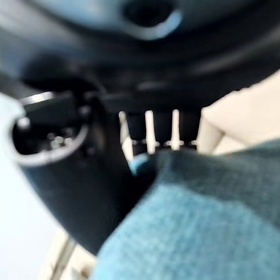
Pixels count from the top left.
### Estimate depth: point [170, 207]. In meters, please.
0.067 meters

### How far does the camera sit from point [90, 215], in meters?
0.066 meters

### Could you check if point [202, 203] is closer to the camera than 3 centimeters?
no

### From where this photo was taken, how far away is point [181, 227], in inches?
2.4 inches

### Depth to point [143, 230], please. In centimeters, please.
6.4 centimeters

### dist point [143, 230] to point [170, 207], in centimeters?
1.3 centimeters

